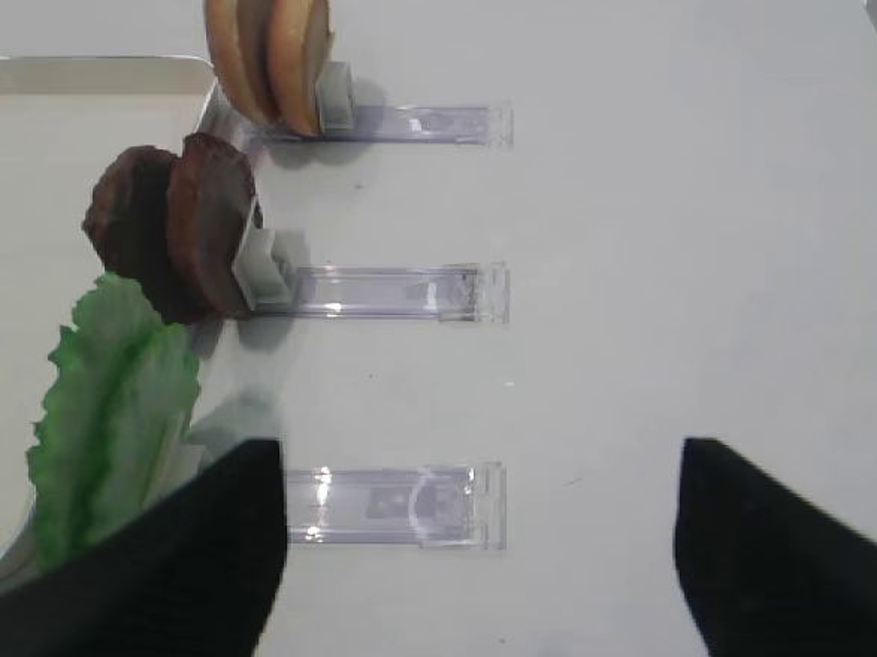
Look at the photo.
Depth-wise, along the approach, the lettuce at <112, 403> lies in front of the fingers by 113 mm.
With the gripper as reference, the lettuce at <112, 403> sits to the left.
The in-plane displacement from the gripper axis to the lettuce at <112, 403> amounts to 120 mm left and 42 mm down.
